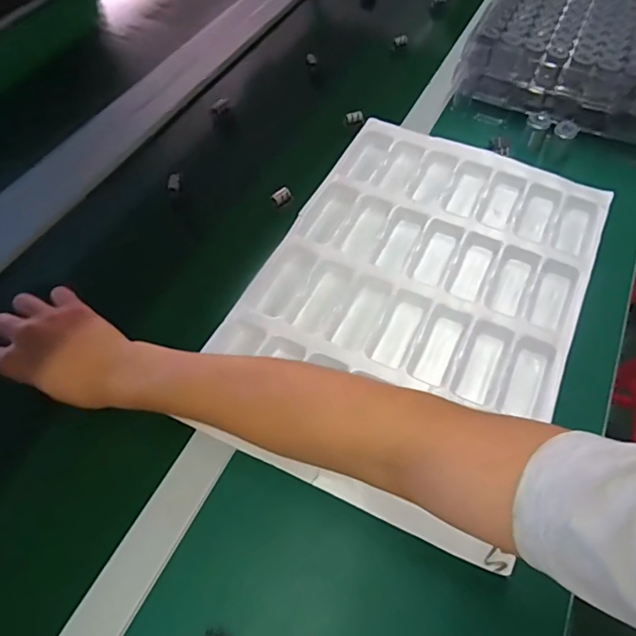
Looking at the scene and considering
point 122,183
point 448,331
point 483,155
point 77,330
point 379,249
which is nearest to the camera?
point 77,330

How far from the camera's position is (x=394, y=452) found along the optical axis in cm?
29.0

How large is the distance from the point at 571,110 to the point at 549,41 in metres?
0.09

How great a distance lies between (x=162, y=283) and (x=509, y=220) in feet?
2.32

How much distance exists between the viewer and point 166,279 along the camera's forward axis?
1020 millimetres

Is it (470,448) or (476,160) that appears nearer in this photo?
(470,448)

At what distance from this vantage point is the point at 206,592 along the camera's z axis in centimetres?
37.7

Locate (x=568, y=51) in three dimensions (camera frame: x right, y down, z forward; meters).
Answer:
(0.326, -0.344, 0.628)

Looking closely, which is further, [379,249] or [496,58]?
[496,58]

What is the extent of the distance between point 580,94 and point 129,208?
77.1 centimetres

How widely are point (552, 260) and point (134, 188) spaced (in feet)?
2.49

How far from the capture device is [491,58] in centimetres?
63.9

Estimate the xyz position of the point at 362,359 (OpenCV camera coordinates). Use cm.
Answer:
(4.4, 4.1, 46.5)

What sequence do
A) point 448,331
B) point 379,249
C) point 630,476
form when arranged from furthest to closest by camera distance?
point 379,249, point 448,331, point 630,476

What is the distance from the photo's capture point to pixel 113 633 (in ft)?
1.20

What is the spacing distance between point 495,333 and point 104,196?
2.474 feet

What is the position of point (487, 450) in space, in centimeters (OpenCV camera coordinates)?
(9.3, 7.2, 25.7)

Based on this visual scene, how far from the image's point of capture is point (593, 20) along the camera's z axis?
26.15 inches

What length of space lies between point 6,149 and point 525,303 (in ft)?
3.43

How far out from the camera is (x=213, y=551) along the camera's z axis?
0.39m

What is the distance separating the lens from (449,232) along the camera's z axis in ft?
1.82

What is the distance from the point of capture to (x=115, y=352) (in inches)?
16.35

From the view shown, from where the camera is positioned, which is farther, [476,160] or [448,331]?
[476,160]
